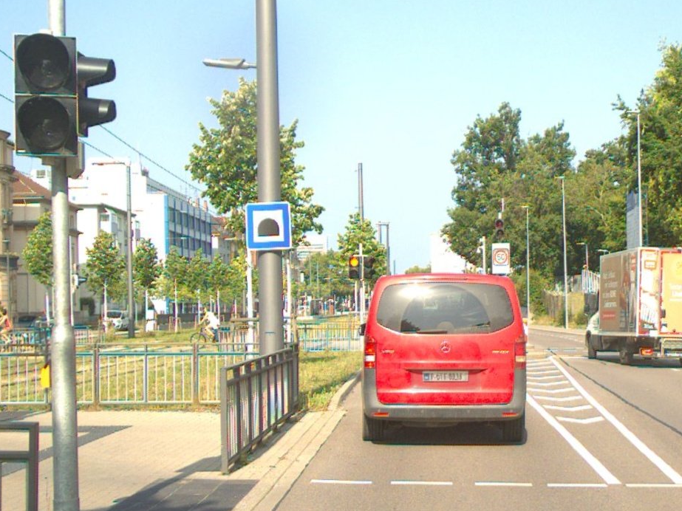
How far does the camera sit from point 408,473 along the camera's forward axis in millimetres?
11068

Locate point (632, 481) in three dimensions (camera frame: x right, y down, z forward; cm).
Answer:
(259, 192, 1038)

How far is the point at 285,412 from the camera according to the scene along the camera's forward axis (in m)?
15.4

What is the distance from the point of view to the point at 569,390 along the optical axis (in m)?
21.6

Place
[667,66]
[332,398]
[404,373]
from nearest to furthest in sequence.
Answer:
[404,373] → [332,398] → [667,66]

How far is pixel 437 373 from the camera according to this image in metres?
12.8

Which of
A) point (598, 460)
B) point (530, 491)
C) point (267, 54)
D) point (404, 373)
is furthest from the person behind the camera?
point (267, 54)

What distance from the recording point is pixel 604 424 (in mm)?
15186

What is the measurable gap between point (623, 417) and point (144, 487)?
817 centimetres

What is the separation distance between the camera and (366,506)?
9168mm

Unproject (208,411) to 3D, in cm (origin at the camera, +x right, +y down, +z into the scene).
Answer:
(-191, 216, 1749)

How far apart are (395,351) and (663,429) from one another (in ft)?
13.4

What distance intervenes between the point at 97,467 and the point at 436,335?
12.0 ft

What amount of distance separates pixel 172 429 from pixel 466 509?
666 cm

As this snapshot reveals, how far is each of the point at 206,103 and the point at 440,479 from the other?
54.0ft

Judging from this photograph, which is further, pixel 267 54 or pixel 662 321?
pixel 662 321

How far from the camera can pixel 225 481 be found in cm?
1050

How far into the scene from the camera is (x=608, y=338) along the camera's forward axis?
34.7 metres

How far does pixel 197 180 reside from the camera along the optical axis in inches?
1038

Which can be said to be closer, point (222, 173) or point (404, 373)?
point (404, 373)

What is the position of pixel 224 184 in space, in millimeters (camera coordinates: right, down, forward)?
(-2482, -1449, 26191)

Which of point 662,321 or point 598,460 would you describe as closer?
point 598,460

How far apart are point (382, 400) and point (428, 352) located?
0.69 metres
